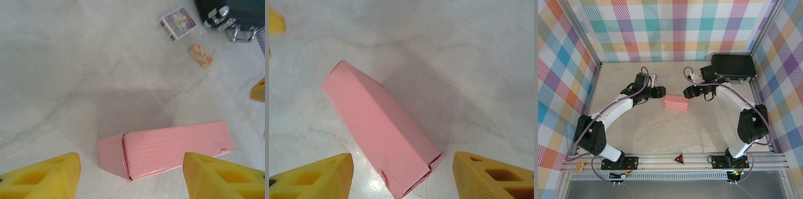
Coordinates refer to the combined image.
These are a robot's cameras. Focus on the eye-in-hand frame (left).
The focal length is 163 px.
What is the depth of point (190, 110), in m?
0.332
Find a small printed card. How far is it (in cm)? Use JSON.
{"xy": [178, 23], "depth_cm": 35.9}
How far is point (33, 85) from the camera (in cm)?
22.3
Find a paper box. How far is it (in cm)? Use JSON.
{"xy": [165, 147], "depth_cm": 16.6}
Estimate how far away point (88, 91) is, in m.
0.254
